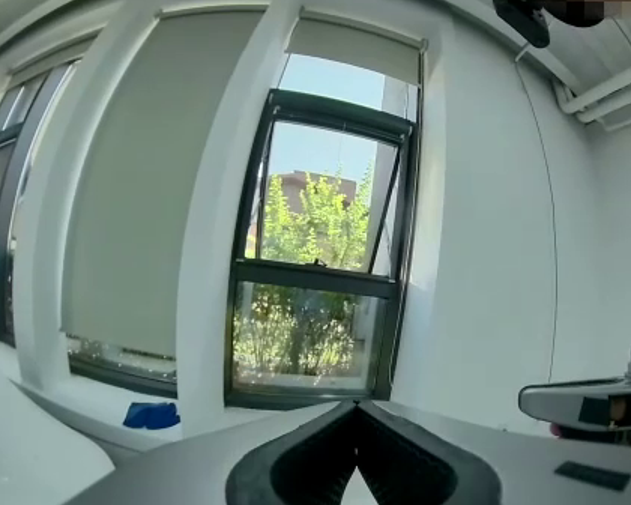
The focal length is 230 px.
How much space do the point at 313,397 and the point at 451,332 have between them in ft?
2.37

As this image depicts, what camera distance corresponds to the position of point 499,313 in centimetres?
73.4

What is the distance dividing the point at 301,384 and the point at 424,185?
3.695 ft

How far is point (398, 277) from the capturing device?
3.240ft

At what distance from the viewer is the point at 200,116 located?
931 mm

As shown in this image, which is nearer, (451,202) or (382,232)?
(451,202)

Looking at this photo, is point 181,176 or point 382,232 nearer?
point 181,176

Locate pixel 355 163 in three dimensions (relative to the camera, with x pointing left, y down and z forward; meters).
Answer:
(-0.199, -0.479, 1.181)

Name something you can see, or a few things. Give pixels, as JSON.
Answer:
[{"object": "pale insect screen", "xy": [358, 54]}, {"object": "single dark-framed window", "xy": [323, 269]}]

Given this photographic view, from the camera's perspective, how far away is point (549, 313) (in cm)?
75.5

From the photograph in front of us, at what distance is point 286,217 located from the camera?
1128mm

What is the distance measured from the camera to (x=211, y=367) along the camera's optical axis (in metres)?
0.74

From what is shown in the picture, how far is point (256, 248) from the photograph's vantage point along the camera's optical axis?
3.594ft

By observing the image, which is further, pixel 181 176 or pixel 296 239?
pixel 296 239

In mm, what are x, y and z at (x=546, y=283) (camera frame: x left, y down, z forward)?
(-1120, 107, 771)

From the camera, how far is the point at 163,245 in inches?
34.16

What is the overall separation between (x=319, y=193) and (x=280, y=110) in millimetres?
454

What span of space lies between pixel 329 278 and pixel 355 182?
53.4cm
